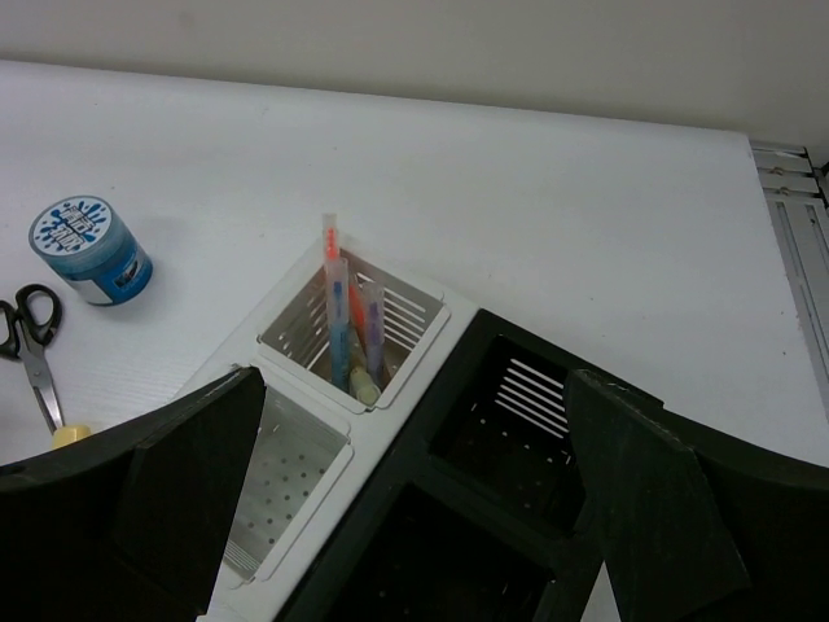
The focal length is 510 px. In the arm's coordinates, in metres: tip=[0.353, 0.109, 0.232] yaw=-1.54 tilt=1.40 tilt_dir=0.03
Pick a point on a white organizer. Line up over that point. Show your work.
White organizer: pixel (320, 428)
Going straight down, the gripper lands at: (411, 471)
Error right in the image: about -0.049 m
Error up in the image: about 0.028 m
Image right, in the arm's axes = (cos(yaw), sin(yaw)) = (cos(-1.54), sin(-1.54)) = (0.031, -1.000)
Image up, in the arm's axes = (-sin(yaw), cos(yaw)) = (1.000, 0.031)
Move = error right * image right + error up * image up = -0.049 * (0.031, -1.000) + 0.028 * (1.000, 0.031) = (0.026, 0.050) m
Target = tip + move = (0.353, 0.109) + (0.026, 0.050) = (0.379, 0.159) m
Length of the move = sqrt(0.026^2 + 0.050^2) = 0.056 m
Already lined up (within 0.02 m)? 0.056 >= 0.02, so no
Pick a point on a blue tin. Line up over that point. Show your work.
Blue tin: pixel (79, 236)
Going straight down, the gripper lands at: (411, 471)
Error right in the image: about -0.255 m
Error up in the image: about 0.189 m
Image right, in the arm's axes = (cos(yaw), sin(yaw)) = (cos(-1.54), sin(-1.54)) = (0.031, -1.000)
Image up, in the arm's axes = (-sin(yaw), cos(yaw)) = (1.000, 0.031)
Move = error right * image right + error up * image up = -0.255 * (0.031, -1.000) + 0.189 * (1.000, 0.031) = (0.181, 0.261) m
Target = tip + move = (0.353, 0.109) + (0.181, 0.261) = (0.534, 0.370) m
Length of the move = sqrt(0.181^2 + 0.261^2) = 0.318 m
Already lined up (within 0.02 m)? 0.318 >= 0.02, so no
